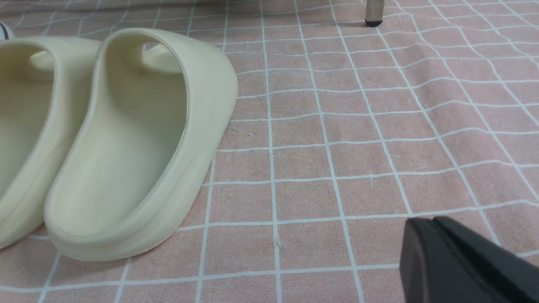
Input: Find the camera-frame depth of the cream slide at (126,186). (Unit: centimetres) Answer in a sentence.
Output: In camera coordinates, the cream slide at (126,186) has a depth of 28.9 centimeters.
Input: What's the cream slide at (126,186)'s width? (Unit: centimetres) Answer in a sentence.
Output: The real-world width of the cream slide at (126,186) is close to 10.3 centimeters.
